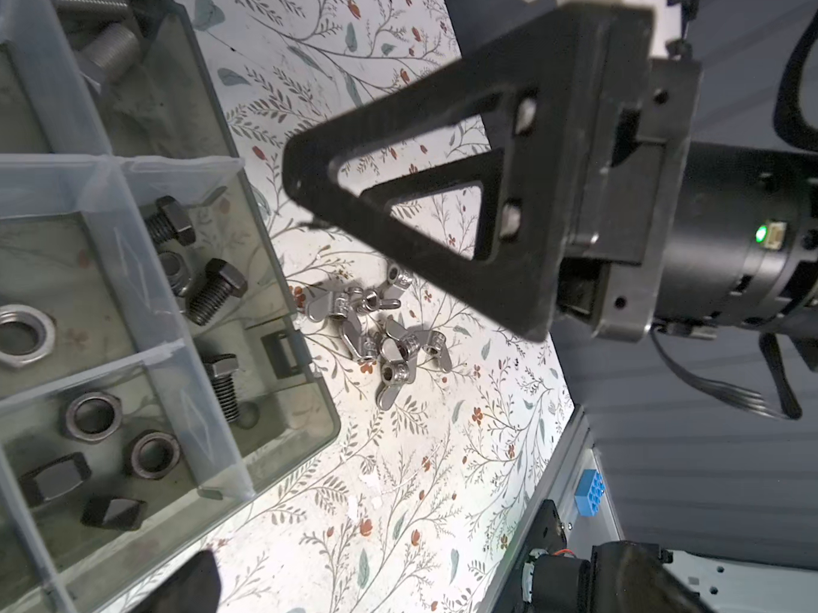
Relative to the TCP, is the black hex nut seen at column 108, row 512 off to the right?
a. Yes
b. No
b
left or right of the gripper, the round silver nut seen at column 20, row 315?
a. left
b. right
a
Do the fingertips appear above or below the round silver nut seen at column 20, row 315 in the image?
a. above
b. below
b
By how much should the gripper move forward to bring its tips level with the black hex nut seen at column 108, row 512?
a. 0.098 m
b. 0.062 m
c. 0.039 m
b
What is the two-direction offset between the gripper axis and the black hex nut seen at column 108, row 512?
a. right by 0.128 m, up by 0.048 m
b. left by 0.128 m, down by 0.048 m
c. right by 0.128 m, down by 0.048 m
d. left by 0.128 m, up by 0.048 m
b
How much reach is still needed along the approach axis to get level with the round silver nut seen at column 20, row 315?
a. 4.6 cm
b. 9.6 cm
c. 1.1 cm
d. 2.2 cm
b
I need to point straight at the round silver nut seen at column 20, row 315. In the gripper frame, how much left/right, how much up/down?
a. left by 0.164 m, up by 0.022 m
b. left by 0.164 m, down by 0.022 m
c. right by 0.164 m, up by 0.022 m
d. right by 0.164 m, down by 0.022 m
a
